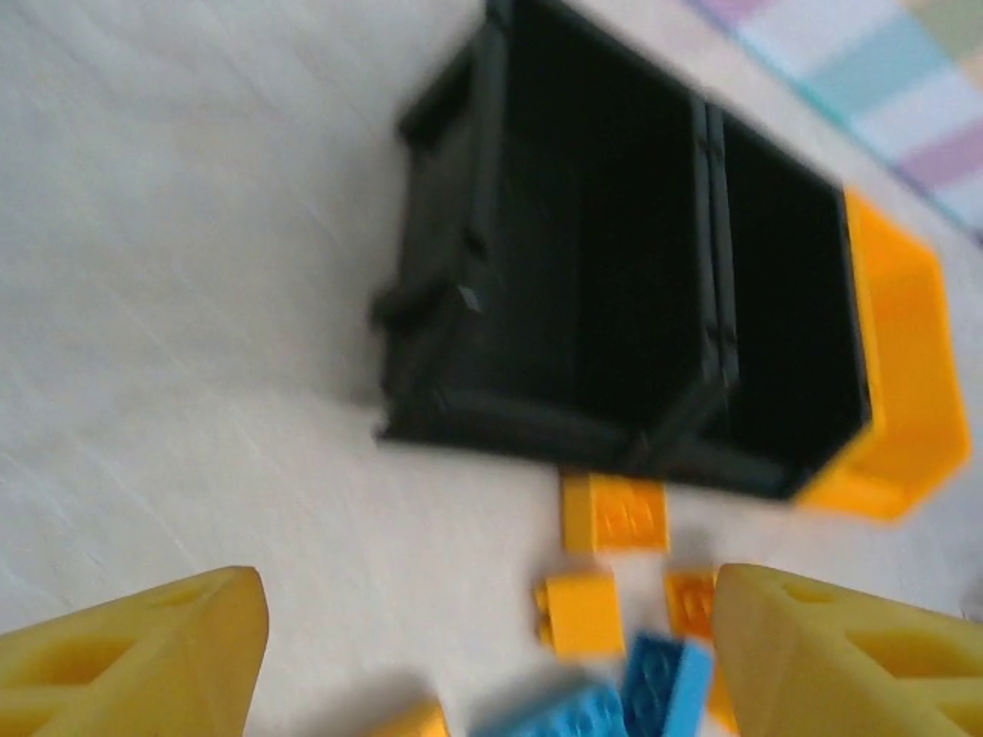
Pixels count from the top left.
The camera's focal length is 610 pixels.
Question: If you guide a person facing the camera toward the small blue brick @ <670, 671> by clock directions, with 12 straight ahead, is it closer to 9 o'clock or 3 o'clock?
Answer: 9 o'clock

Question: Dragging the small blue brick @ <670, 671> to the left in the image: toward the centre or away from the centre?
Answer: toward the centre

